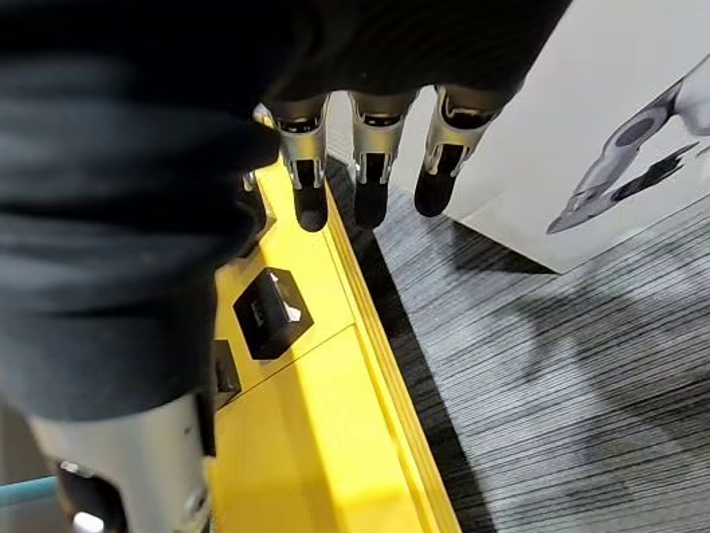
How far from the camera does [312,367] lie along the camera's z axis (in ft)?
1.767

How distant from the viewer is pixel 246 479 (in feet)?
1.912

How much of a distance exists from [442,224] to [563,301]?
21.6 centimetres

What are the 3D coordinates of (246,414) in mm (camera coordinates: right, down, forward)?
(-170, 229, 603)

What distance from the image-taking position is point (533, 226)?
38.5 cm

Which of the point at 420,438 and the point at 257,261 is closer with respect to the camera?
the point at 420,438

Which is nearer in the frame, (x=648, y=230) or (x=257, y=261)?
(x=648, y=230)

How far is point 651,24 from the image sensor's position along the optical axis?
0.758 ft

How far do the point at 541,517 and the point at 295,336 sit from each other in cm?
41.4

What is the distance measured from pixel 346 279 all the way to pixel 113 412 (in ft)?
1.604

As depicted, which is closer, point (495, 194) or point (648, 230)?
point (495, 194)

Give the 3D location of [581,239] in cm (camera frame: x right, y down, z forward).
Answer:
(25.1, -2.9, 45.6)

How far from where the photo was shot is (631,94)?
10.75 inches

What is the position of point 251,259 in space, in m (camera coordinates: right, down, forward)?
(-0.169, -0.010, 0.645)

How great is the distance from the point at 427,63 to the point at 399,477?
1.526 ft

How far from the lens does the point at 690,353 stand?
453 mm

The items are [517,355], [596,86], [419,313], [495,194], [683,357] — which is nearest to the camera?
[596,86]

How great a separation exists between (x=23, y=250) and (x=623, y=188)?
43.5 cm

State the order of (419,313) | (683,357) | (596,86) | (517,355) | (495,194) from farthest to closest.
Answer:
(419,313) > (517,355) > (683,357) > (495,194) > (596,86)

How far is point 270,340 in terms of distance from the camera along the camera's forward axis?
559mm

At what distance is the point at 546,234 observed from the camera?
1.359ft

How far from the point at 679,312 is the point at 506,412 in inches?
9.67

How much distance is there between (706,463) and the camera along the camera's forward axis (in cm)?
43.2
